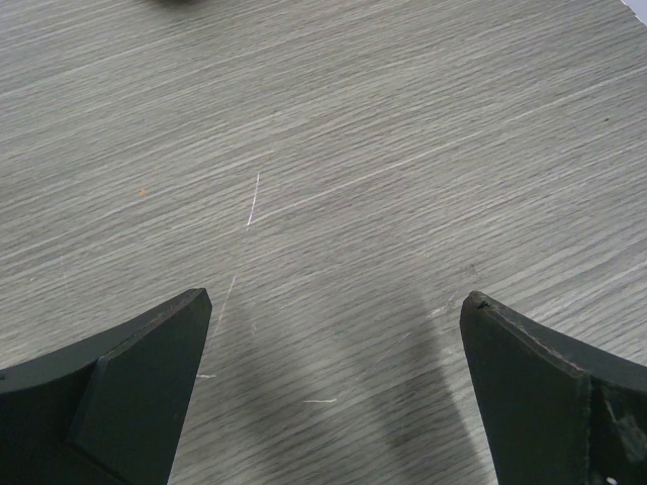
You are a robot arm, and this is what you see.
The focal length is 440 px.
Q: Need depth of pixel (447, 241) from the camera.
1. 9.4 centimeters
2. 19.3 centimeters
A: 2.
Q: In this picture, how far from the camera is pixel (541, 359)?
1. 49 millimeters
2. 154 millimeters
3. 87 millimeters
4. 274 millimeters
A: 3.
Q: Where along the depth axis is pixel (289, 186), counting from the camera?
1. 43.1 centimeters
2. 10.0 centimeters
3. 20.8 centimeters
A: 3.
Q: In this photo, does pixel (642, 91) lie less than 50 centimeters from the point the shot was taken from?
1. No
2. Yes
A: 2.
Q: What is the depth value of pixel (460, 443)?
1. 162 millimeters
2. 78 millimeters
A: 1.
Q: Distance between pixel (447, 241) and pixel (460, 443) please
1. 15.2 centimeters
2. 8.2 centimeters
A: 2.
